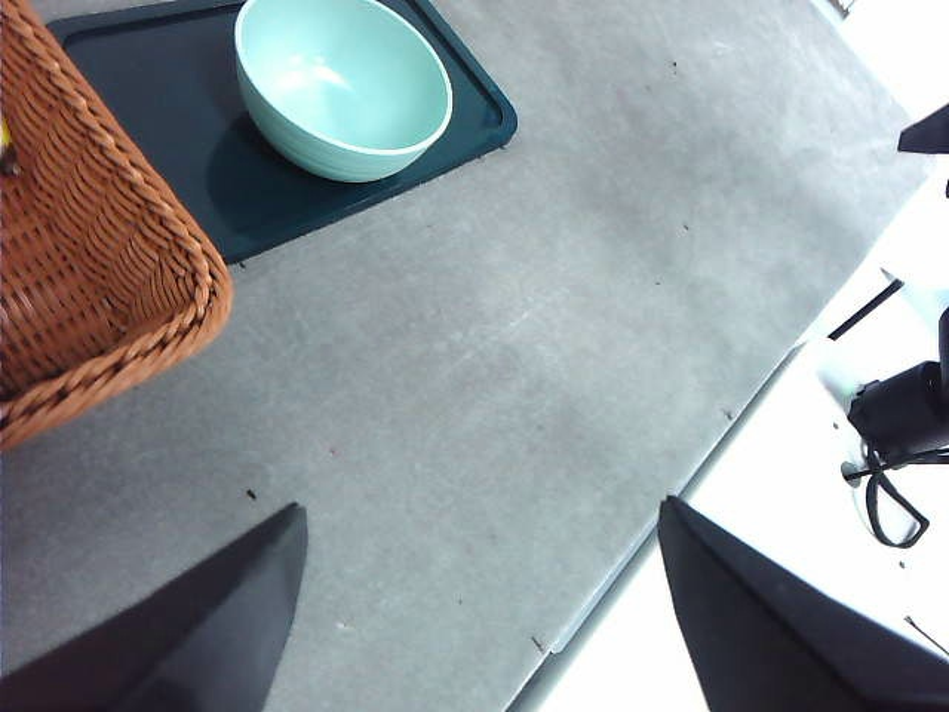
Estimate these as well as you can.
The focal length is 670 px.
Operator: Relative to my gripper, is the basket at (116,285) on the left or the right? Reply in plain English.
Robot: Measured against the claw, the basket lies left.
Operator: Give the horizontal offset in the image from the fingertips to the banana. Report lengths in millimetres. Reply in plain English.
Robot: The left-right offset of the banana with respect to the end effector is 211 mm left.
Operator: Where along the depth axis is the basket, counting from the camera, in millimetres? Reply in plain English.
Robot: The camera is separated from the basket by 306 mm.
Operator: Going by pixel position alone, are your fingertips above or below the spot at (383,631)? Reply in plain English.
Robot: In the frame, the fingertips are above the spot at (383,631).
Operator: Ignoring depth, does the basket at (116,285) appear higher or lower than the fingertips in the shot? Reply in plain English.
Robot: The basket at (116,285) is higher in the shot.
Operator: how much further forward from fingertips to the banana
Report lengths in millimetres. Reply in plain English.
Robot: Projected onto the approach axis, the distance from the fingertips to the banana comes to 204 mm.
